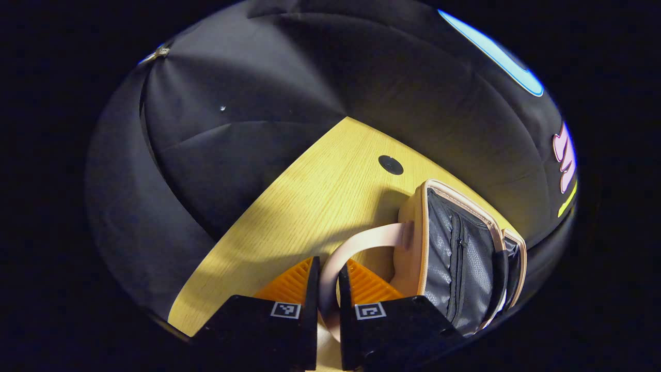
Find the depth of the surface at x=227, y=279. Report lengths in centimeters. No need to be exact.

about 11 cm

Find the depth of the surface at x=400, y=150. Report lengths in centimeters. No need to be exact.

about 38 cm

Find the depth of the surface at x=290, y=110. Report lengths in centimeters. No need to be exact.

about 34 cm

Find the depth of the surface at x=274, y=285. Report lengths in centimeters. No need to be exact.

about 9 cm

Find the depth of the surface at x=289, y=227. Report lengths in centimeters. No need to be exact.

about 18 cm

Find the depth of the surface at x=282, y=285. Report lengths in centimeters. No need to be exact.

about 9 cm

